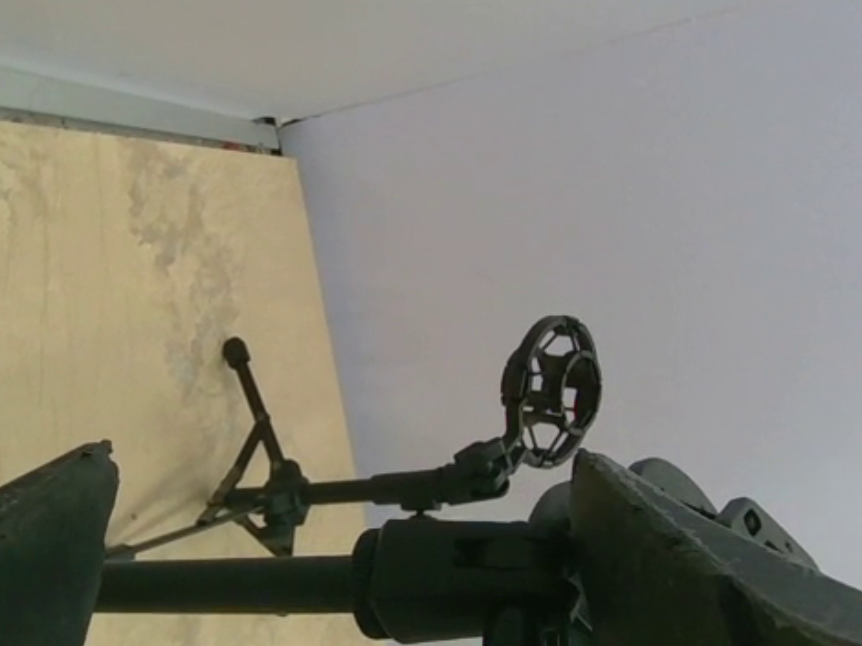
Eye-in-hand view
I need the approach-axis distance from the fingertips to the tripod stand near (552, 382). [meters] 0.212 m
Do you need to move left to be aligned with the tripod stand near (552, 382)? No
